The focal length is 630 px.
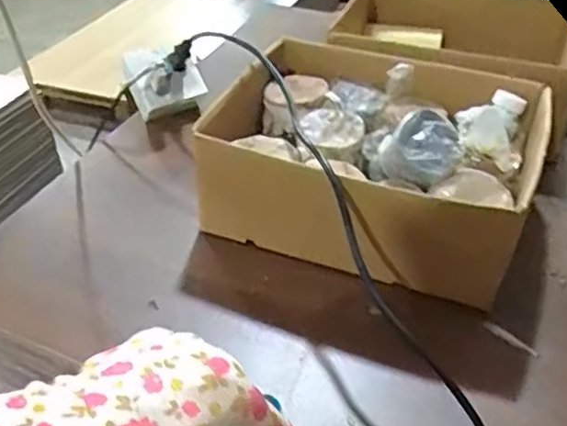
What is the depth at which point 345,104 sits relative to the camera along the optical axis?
707 millimetres

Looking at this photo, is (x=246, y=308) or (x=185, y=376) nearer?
(x=185, y=376)

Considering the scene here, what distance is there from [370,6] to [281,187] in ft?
1.388

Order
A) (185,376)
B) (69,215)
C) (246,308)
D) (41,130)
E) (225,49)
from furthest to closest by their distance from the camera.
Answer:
1. (41,130)
2. (225,49)
3. (69,215)
4. (246,308)
5. (185,376)

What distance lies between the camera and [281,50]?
0.751 meters

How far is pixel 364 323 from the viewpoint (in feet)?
1.915

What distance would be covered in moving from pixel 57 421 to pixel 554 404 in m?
0.427

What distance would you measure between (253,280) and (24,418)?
0.394 meters

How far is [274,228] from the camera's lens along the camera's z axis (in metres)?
0.647

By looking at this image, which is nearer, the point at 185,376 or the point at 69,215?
the point at 185,376

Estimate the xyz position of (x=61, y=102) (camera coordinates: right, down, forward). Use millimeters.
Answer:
(-773, -385, 2186)

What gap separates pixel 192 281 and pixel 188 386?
36.7 cm

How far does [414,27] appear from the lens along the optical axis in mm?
928

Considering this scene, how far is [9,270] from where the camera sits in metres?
0.653

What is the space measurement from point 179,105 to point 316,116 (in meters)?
0.226

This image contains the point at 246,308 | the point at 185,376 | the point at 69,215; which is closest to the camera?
the point at 185,376

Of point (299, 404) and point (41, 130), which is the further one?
point (41, 130)

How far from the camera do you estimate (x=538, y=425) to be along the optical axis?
500 mm

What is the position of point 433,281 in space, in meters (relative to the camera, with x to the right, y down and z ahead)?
(0.141, 0.064, 0.595)

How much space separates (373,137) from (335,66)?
5.93 inches

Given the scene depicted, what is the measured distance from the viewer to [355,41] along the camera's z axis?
2.526 ft

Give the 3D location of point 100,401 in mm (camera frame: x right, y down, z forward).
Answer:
(-70, 73, 242)

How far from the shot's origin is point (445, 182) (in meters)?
0.592
